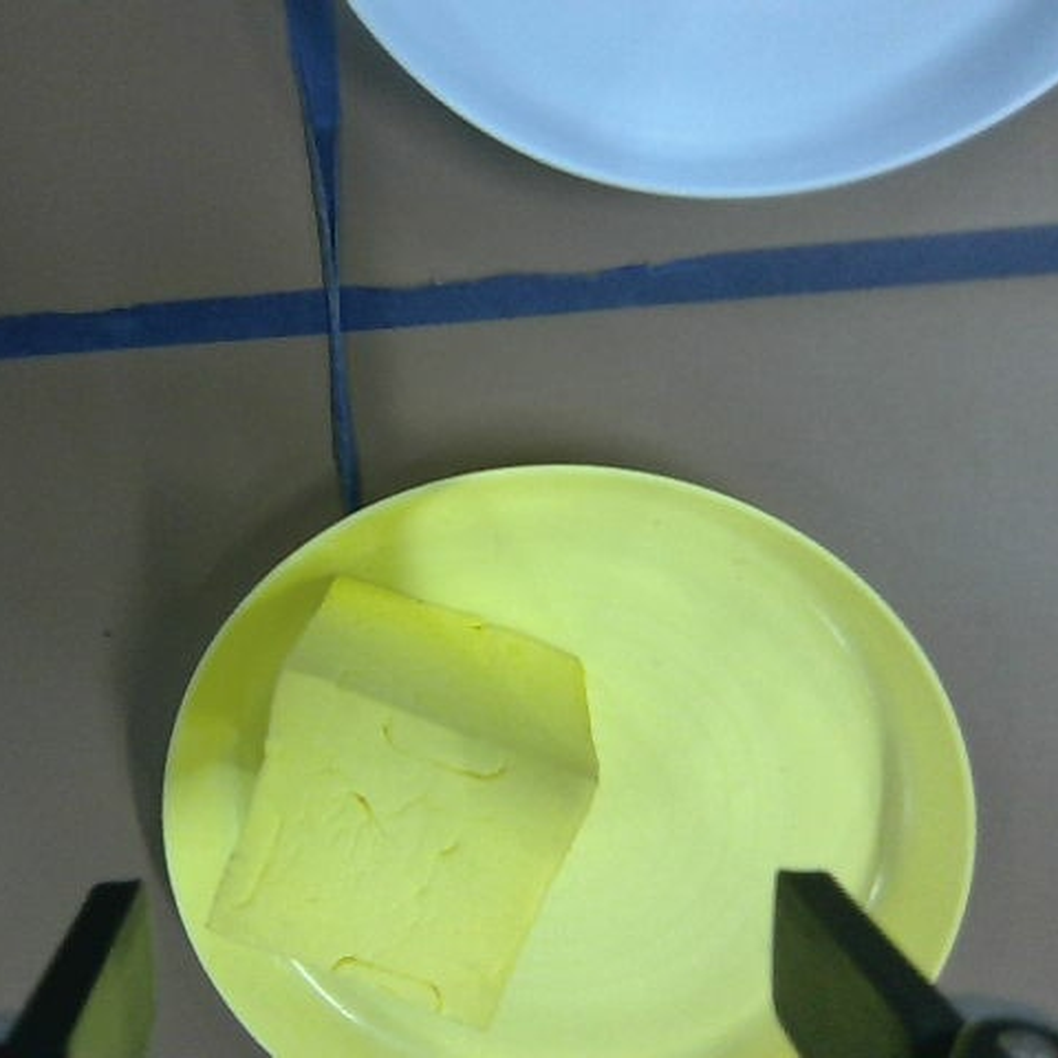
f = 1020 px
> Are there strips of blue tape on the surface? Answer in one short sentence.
Yes, strips of blue tape cross the surface.
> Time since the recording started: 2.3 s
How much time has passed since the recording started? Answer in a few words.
2.3 seconds
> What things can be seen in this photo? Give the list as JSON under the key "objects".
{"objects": ["yellow plate", "yellow block-like object", "light blue plate", "blue tape", "gripper fingers"]}
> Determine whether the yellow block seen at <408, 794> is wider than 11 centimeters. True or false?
false
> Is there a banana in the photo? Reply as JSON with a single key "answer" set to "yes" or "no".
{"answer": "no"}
